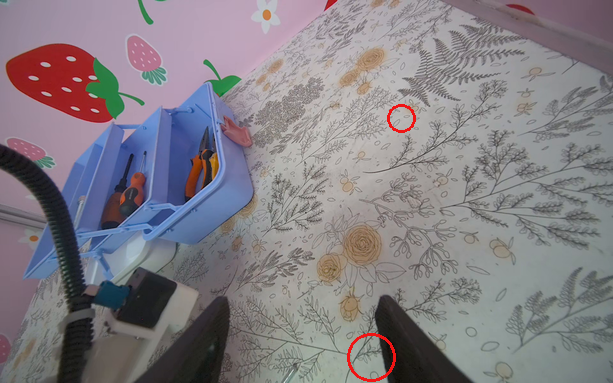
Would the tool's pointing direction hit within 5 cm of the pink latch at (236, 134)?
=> No
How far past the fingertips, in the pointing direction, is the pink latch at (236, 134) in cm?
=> 31.9 cm
